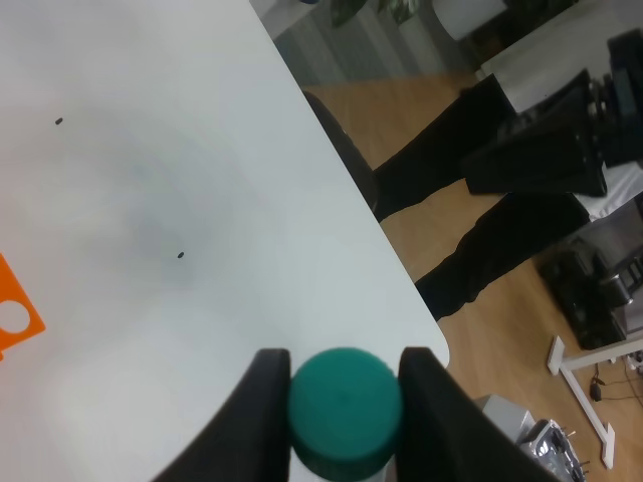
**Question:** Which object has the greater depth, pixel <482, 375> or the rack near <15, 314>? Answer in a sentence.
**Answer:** Between pixel <482, 375> and the rack near <15, 314>, the more distant from the lens is pixel <482, 375>.

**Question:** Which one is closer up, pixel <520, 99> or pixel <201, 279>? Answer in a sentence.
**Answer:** Between pixel <201, 279> and pixel <520, 99>, the nearer to the camera turns out to be pixel <201, 279>.

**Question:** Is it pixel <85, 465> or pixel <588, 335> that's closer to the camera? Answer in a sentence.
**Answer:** The nearer to the camera, of pixel <85, 465> and pixel <588, 335>, is pixel <85, 465>.

